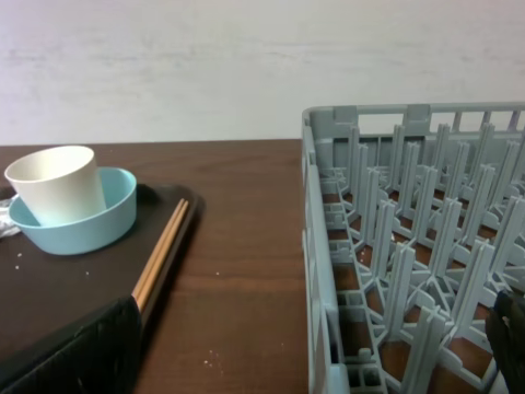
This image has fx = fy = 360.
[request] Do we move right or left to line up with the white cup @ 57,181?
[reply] left
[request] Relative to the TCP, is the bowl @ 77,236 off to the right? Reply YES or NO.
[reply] NO
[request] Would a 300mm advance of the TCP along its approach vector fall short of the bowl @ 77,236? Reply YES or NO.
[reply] NO
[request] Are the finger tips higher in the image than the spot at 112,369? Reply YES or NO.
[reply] YES
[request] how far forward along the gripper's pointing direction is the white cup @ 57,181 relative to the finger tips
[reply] 22.2cm
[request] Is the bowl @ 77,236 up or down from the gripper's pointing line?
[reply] down
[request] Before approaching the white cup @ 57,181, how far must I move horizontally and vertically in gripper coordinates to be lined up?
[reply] left by 22.9cm and down by 5.0cm
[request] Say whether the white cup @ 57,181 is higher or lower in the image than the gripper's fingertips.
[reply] higher
